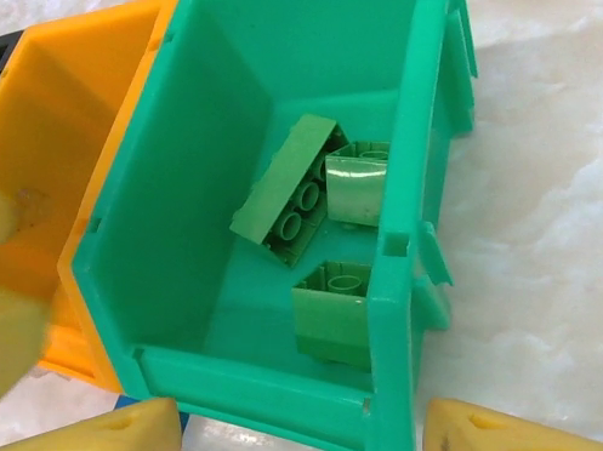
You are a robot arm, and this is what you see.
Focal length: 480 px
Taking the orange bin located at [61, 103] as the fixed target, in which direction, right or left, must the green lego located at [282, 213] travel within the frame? left
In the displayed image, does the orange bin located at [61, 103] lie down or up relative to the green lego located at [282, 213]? up
